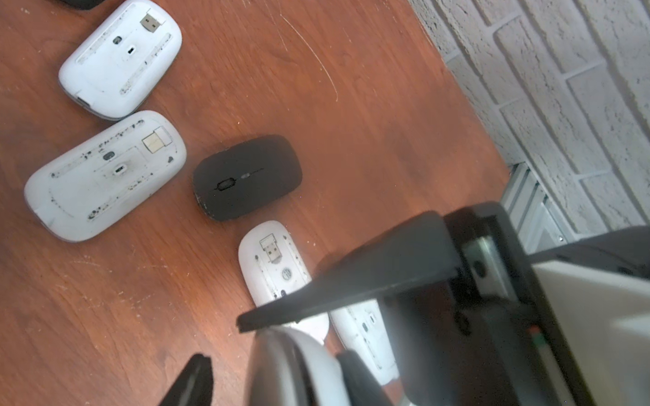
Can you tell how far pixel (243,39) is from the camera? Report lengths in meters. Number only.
0.316
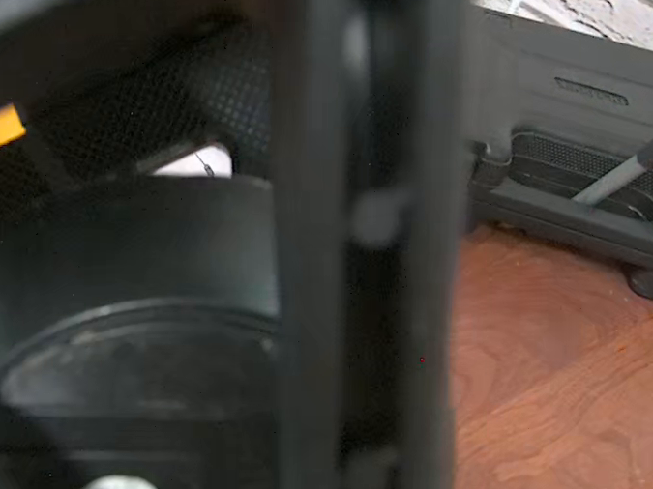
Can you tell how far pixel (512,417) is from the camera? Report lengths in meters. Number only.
0.345
